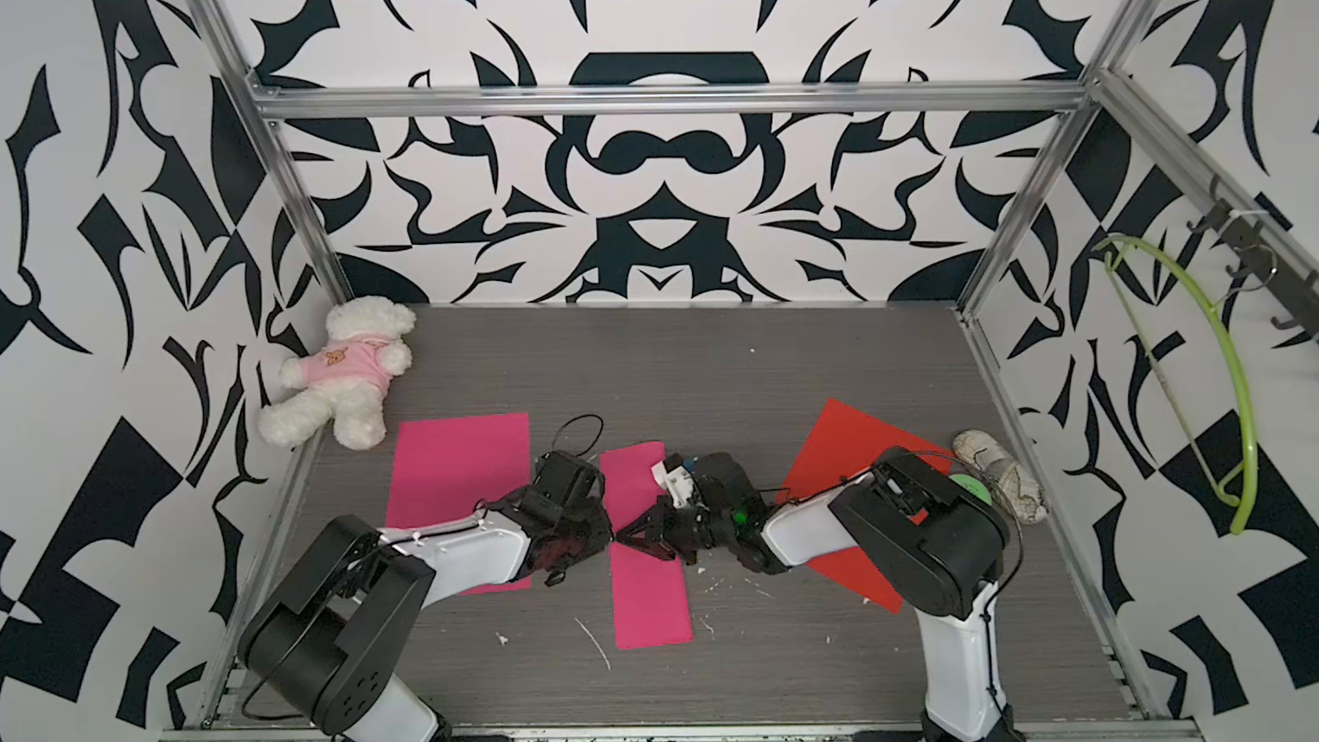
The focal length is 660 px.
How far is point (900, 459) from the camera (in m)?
0.594
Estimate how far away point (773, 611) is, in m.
0.878
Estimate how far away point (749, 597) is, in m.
0.892
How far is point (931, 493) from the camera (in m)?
0.567
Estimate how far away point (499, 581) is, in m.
0.645
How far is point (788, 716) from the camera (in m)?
0.798
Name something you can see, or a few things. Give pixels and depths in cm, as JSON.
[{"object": "white teddy bear pink shirt", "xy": [345, 385], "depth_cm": 101.5}]
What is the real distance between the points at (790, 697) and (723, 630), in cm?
11.1
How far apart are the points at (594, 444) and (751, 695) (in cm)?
36.5
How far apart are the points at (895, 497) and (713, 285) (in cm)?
69.5
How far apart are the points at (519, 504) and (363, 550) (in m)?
0.243
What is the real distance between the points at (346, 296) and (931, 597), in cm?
107.6
